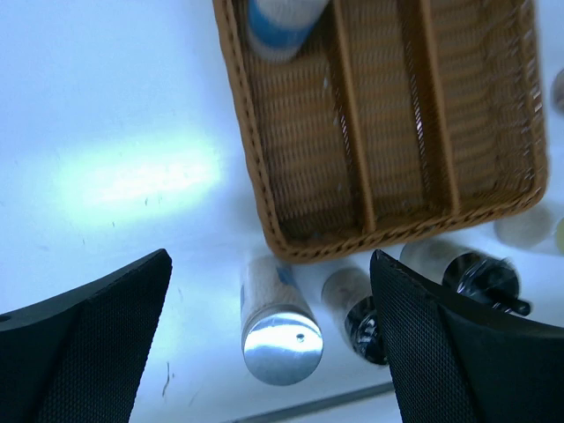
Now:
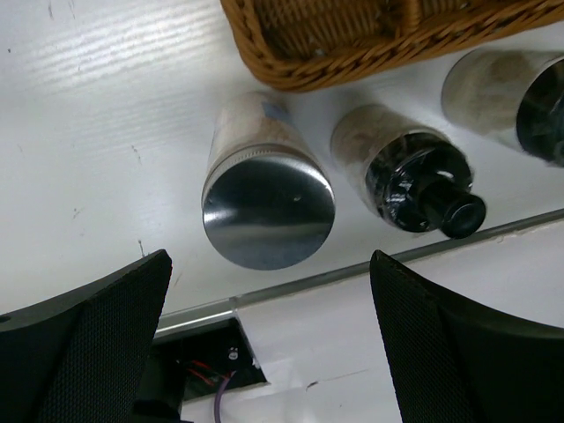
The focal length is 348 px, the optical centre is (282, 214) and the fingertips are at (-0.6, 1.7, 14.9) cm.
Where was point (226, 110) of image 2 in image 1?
[250, 270]
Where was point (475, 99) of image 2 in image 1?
[420, 268]
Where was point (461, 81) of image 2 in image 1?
[410, 256]
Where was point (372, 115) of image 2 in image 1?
[351, 277]
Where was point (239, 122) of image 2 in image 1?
[263, 284]
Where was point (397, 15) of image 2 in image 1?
[363, 220]
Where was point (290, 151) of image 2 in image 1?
[297, 309]
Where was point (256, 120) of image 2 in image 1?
[275, 285]
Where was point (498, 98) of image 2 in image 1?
[434, 268]
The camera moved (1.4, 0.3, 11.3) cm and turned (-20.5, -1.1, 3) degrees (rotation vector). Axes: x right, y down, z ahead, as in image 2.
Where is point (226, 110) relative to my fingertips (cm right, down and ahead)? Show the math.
Same point in image 1: (250, 270)
Lens distortion: small
Without the rotation = (250, 270) rotated by (20.5, 1.1, -3) degrees = (256, 146)
Disparity in y = 146 - 110 = 36 px
Pixels from centre = 146 - 214 = -68 px
Depth = (focal length × move down - pixels from centre × move ahead) / disparity = (348 × 0.3 - (-68) × 11.3) / 36 = (104.4 - (-768.4)) / 36 = 872.8 / 36 = 24.2 cm
Right of the camera = (x - centre x) × depth / focal length = (226 - 282) × 24.2 / 348 = -3.9 cm
Down from the camera = (y - centre y) × depth / focal length = (110 - 214) × 24.2 / 348 = -7.2 cm
Offset = (right, down, depth) - fingertips = (-3.9, -7.2, 24.2) - (-0.6, 1.7, 14.9) = (-3.3, -8.9, 9.3) cm
If I closed now, would that point be between the fingertips? no
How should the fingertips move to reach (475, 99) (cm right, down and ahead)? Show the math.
Same point in image 1: (420, 268)
Lens distortion: small
Without the rotation = (420, 268) rotated by (20.5, 1.1, -3) degrees = (429, 134)
Disparity in x = 429 - 475 = -46 px
Pixels from centre = 429 - 282 = 147 px
Depth = (focal length × move right - pixels from centre × move ahead) / disparity = (348 × 1.4 - 147 × 11.3) / (-46) = (487.2 - 1661.1) / (-46) = -1173.9 / (-46) = 25.5 cm
Right of the camera ≈ 14.4 cm
Down from the camera ≈ -8.6 cm
Offset = (right, down, depth) - fingertips = (14.4, -8.6, 25.5) - (-0.6, 1.7, 14.9) = (15.0, -10.3, 10.6) cm
If I closed now, would that point be between the fingertips? no
